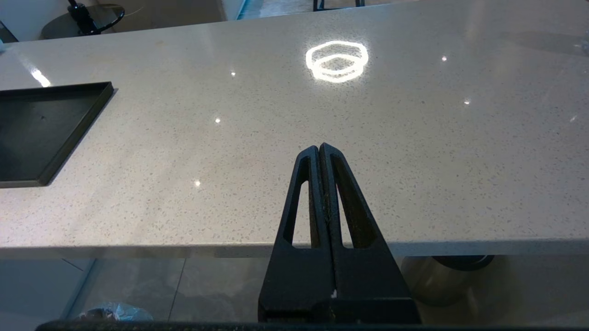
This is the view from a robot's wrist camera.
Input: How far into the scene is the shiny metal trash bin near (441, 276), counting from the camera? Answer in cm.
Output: Approx. 85.1 cm.
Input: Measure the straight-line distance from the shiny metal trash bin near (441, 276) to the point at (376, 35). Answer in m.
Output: Approx. 0.687 m.
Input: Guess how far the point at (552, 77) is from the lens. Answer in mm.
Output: Approx. 453 mm.
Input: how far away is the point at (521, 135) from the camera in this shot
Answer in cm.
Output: Approx. 38.6 cm.
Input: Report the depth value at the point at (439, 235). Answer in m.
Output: Approx. 0.311 m.
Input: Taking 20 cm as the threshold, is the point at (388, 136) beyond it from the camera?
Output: Yes.
